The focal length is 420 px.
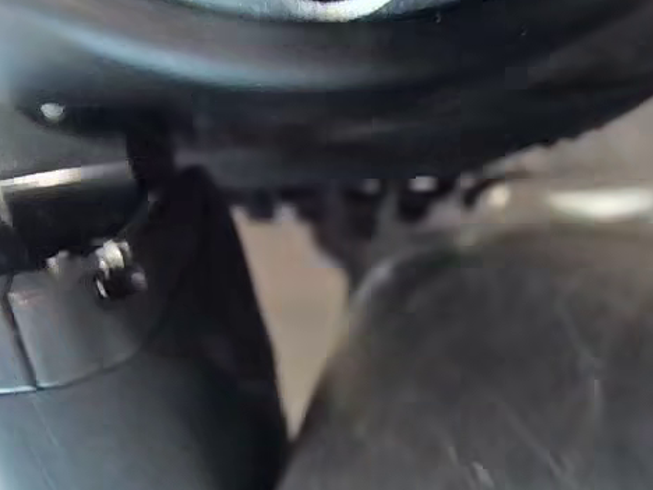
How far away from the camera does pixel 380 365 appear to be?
0.065m

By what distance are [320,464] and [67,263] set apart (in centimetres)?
4.1

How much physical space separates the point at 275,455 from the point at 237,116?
0.050 m

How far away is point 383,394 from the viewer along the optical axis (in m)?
0.061

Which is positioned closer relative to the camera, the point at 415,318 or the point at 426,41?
the point at 426,41

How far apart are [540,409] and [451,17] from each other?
0.050 metres

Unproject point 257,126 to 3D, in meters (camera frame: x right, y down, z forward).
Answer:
(-0.010, -0.017, 0.061)

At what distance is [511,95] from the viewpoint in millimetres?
56

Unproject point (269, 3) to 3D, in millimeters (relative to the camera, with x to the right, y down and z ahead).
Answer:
(-6, -26, 46)

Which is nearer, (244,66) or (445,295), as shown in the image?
(244,66)

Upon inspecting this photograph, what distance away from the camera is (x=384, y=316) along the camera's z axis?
73 millimetres

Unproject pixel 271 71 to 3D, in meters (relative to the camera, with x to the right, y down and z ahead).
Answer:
(-0.007, -0.020, 0.050)

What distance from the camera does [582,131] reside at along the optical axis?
67mm

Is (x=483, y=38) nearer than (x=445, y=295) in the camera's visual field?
Yes

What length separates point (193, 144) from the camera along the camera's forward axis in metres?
0.065

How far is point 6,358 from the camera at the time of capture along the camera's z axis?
0.045 metres

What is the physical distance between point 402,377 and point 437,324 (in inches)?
0.46

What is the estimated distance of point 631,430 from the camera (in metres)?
0.054

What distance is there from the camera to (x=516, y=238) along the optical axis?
0.093m

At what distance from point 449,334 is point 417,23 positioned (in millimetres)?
45

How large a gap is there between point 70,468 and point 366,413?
3.8 cm
